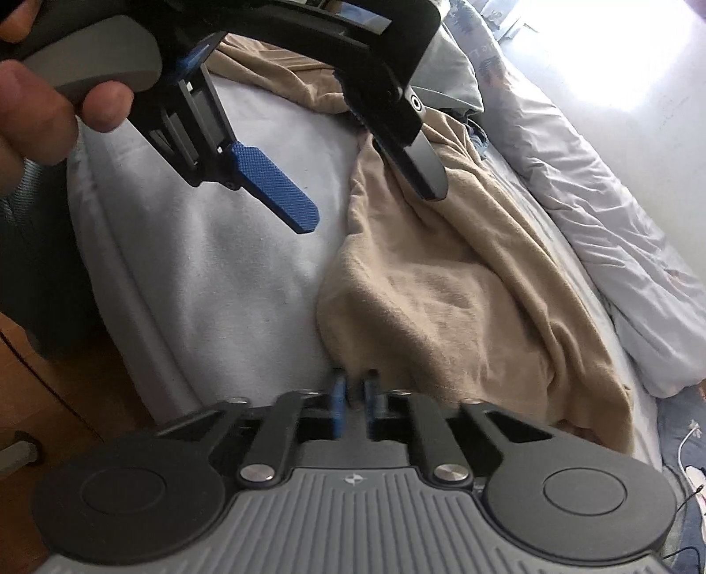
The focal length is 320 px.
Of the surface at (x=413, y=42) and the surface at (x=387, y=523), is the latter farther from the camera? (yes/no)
no
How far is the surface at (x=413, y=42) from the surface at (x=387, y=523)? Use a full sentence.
In the real scene, the surface at (x=413, y=42) and the surface at (x=387, y=523) are separated by 11.1 cm, point to point.
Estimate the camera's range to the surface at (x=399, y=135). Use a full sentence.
Looking through the camera, the surface at (x=399, y=135) is about 10.0 cm away.
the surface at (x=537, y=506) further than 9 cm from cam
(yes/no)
no
